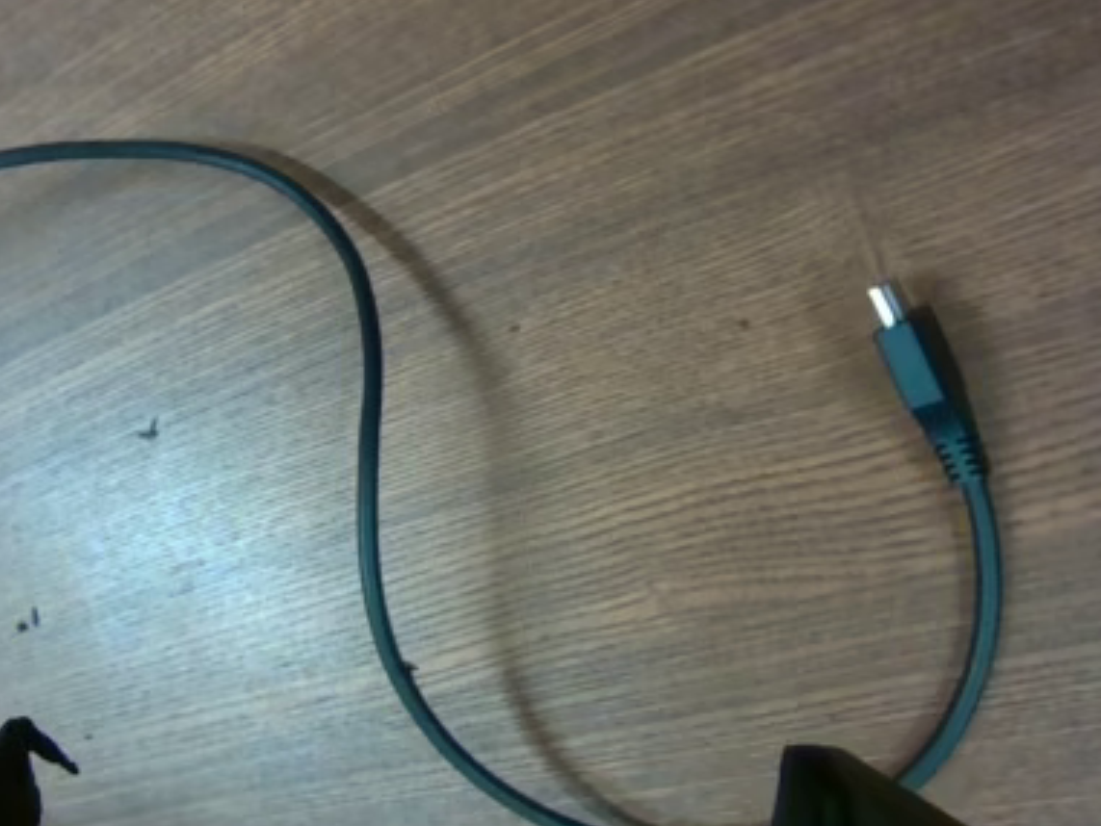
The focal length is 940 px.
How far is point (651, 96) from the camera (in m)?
0.26
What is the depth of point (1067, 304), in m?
0.22
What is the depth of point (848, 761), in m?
0.09
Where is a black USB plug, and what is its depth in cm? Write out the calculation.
Position in the image: (911, 345)
Edges: (885, 285), (973, 479)
Apparent size = √((973 − 885)² + (479 − 285)²) = 213 px
Actual size ≈ 5.1 cm
Distance from the camera = focal length × actual size ÷ apparent size = 940 × 5.1 ÷ 213 = 22.5 cm
